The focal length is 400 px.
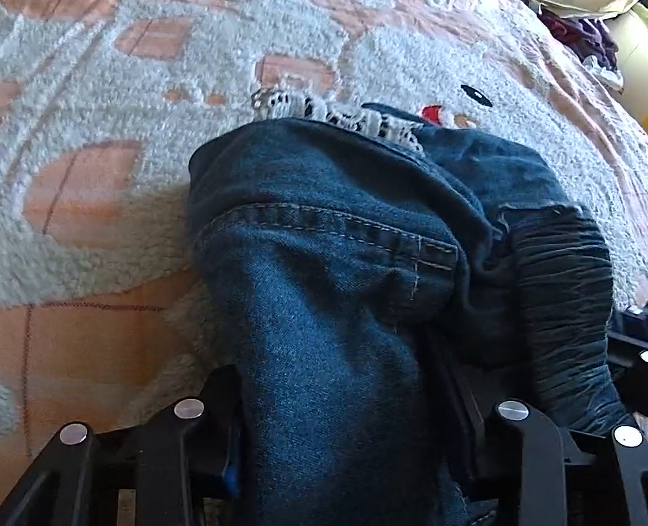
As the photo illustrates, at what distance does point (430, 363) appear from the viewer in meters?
0.100

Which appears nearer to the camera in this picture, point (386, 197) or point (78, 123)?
point (386, 197)

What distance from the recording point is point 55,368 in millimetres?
101

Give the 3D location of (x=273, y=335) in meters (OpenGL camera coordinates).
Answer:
(-0.012, -0.017, -0.090)

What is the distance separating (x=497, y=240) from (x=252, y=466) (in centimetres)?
9.6

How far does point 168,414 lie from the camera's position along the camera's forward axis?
76 millimetres

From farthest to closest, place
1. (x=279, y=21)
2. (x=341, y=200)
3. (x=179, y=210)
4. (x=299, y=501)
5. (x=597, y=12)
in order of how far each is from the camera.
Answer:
(x=597, y=12) → (x=279, y=21) → (x=179, y=210) → (x=341, y=200) → (x=299, y=501)

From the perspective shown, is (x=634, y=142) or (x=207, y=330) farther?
(x=634, y=142)

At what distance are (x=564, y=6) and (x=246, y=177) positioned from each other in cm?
175.3

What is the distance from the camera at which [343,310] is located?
10.1 cm

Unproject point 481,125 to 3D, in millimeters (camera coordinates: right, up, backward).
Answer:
(110, 96, -252)

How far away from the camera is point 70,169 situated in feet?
0.455

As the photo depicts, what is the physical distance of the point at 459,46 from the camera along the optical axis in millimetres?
335

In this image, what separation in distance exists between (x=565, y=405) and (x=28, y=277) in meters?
0.177

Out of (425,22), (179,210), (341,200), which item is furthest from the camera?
(425,22)

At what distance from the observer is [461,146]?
156 mm

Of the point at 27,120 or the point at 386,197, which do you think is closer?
the point at 386,197

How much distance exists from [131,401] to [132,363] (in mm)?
12

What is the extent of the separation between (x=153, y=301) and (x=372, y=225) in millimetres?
75

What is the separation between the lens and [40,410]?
0.308 ft

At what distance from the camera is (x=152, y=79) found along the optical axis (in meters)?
0.179

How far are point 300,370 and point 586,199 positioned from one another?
255 mm

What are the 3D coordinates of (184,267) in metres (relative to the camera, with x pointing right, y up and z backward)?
(-0.048, -0.002, -0.133)
